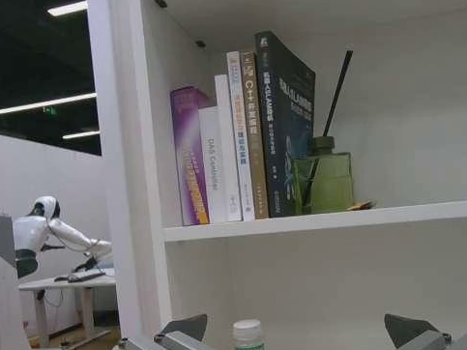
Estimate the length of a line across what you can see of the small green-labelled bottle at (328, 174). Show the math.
Physical size ≈ 8.6 cm
Edges: (294, 176), (351, 173)
Size in pixels = √((351 − 294)² + (176 − 173)²) = 57 px
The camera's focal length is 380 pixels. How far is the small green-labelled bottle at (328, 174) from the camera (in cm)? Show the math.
Depth = focal length × physical size ÷ size in pixels = 380 × 8.6 ÷ 57 = 57.3 cm
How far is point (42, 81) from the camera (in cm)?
589.6
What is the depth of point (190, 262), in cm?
58.9
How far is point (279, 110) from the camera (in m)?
0.535
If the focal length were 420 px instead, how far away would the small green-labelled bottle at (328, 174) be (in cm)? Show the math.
Depth = focal length × physical size ÷ size in pixels = 420 × 8.6 ÷ 57 = 63.4 cm
